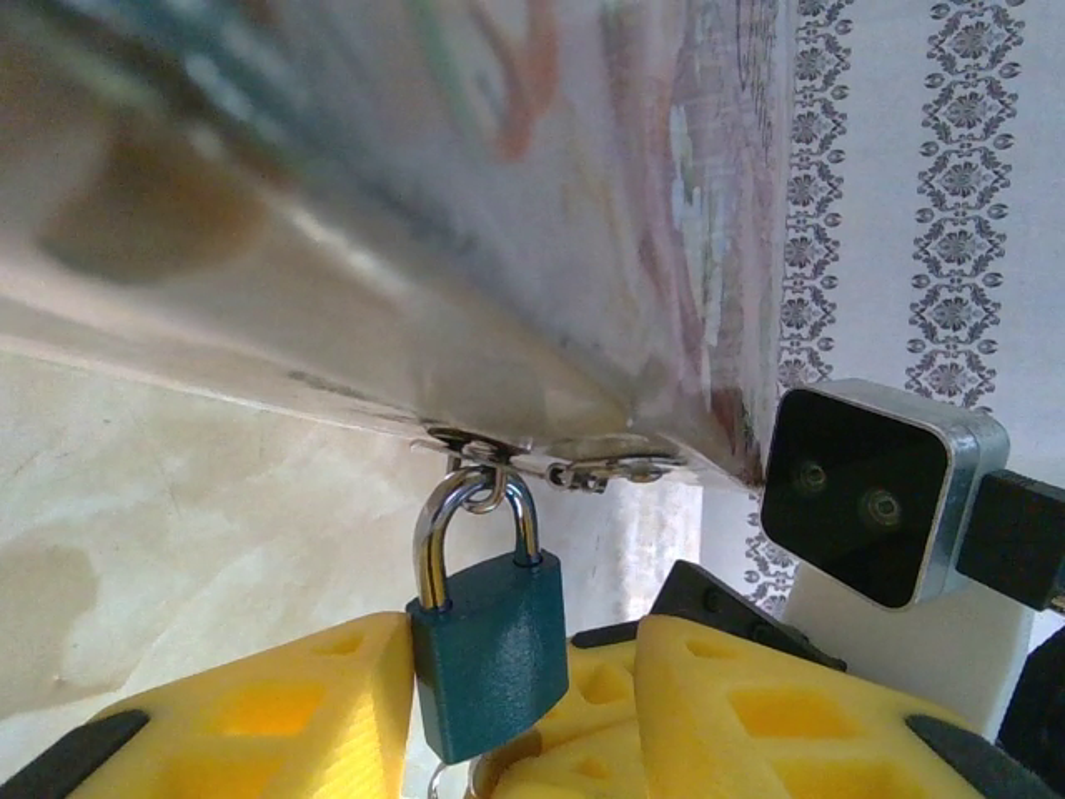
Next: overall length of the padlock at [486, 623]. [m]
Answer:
~0.041 meters.
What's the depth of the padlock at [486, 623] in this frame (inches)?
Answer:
~3.6 inches.
